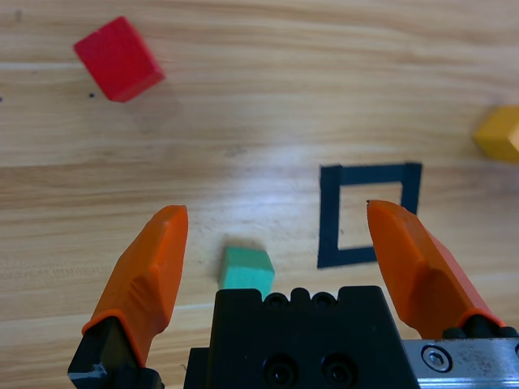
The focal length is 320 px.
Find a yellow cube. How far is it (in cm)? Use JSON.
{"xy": [499, 133], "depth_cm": 27.9}
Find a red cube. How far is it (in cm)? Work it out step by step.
Pixel: (117, 58)
Endpoints: (93, 78), (145, 44)
Span in pixels = sqrt((145 - 93)**2 + (78 - 44)**2) = 62 px
Physical span ~ 4.1 cm
Distance from the camera = focal length * physical span / span in pixels = 320 * 4.1 / 62 = 21.2 cm
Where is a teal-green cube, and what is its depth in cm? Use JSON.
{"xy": [246, 269], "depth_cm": 26.1}
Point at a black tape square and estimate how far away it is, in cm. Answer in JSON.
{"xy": [370, 173], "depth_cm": 30.0}
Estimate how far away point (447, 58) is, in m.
0.283
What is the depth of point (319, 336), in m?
0.069
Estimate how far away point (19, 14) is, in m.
0.231
